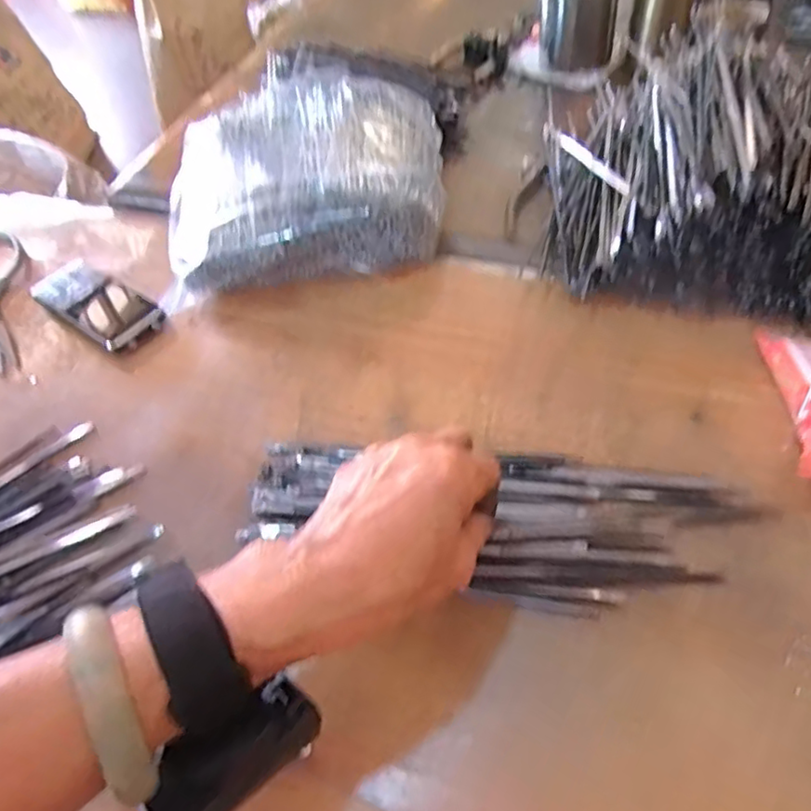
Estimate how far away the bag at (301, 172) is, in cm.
54.8
